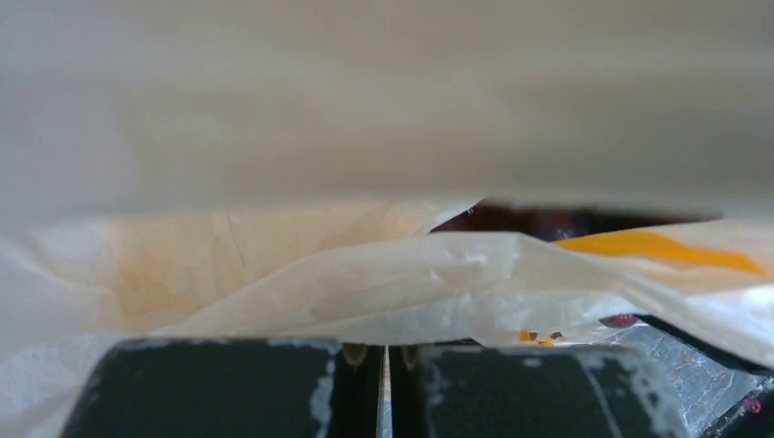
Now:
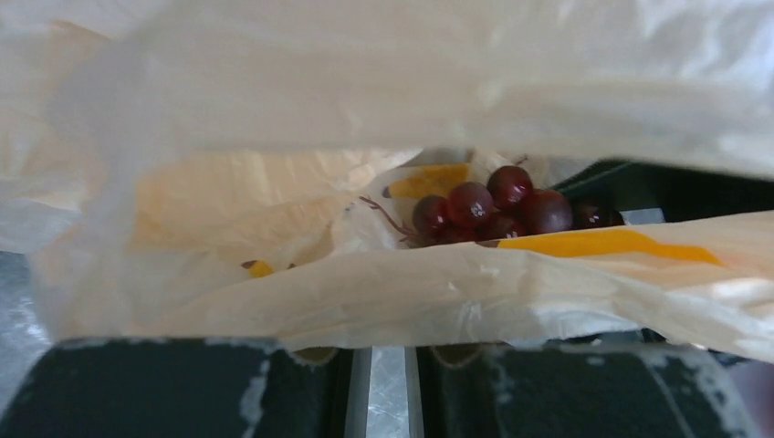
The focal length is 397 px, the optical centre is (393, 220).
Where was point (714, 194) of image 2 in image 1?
out of view
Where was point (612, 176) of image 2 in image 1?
moved
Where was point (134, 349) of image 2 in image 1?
on the gripper
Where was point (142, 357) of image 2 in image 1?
on the gripper
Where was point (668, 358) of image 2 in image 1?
on the gripper
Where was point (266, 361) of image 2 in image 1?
on the gripper
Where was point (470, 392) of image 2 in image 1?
on the gripper
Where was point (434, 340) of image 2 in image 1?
on the gripper
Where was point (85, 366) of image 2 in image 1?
on the gripper
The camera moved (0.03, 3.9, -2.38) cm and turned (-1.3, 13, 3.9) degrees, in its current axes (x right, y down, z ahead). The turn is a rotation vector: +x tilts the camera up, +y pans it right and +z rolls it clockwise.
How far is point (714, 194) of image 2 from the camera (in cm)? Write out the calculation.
In image 1: out of view, so can't triangulate
Depth by eye ~ 17.1 cm
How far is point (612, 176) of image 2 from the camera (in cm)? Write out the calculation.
In image 1: it moved, so can't triangulate
Depth by eye ~ 17.5 cm
